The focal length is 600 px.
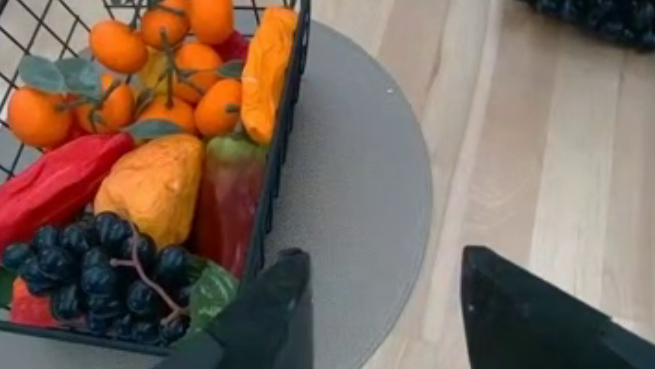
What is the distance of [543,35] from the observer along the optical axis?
491 mm

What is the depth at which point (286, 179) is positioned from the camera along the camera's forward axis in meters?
0.461

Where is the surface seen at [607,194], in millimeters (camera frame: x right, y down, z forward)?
(199, 7, 423)

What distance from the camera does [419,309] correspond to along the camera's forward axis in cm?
40.4

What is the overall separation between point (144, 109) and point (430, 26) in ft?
0.818

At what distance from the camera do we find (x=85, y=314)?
323 millimetres

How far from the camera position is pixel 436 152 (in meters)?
0.456

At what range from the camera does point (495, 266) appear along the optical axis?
9.7cm

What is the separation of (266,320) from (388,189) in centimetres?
37.4

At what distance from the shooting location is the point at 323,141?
0.472 metres

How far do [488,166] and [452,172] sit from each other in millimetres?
26

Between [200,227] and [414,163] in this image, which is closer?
[200,227]

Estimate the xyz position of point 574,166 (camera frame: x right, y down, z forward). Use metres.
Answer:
(0.181, -0.013, 0.436)

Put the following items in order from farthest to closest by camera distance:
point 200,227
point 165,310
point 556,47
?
point 556,47
point 200,227
point 165,310

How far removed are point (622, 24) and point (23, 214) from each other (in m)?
0.449

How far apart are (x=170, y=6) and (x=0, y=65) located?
229 mm

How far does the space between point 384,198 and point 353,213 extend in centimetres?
2.6

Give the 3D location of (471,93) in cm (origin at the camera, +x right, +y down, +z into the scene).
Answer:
(11.5, -7.3, 47.6)

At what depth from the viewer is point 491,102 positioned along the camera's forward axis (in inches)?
18.50

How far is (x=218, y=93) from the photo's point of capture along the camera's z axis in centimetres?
40.7

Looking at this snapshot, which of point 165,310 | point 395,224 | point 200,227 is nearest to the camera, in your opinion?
point 165,310

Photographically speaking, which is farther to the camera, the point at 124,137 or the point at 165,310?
the point at 124,137

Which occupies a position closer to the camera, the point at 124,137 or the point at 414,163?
the point at 124,137
